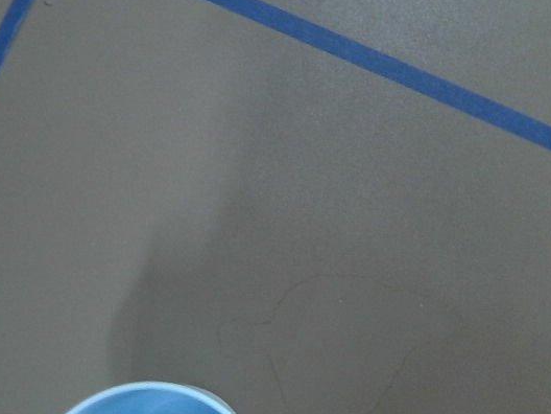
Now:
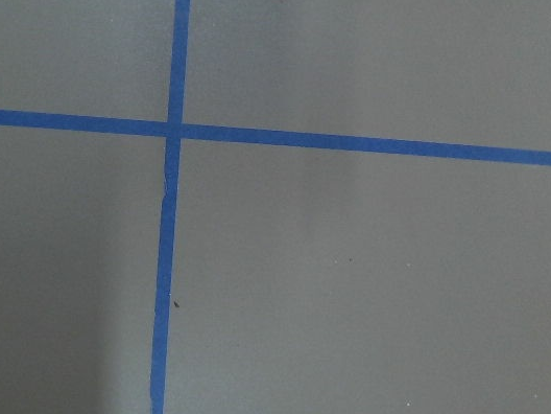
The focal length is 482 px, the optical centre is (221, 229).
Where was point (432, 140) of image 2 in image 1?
out of view
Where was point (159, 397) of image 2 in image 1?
out of view
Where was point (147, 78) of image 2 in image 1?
out of view
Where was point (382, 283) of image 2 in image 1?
out of view
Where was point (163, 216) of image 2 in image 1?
out of view
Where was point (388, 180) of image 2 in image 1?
out of view
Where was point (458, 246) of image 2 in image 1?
out of view
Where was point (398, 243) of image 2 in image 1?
out of view
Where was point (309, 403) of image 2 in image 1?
out of view
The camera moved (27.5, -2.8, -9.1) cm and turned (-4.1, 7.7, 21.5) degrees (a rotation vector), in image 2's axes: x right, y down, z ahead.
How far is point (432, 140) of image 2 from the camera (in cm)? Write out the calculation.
In image 1: out of view, so can't triangulate
Estimated depth ≈ 34.8 cm
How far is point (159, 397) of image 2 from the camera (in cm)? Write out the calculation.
In image 1: out of view, so can't triangulate
Estimated depth ≈ 33.4 cm
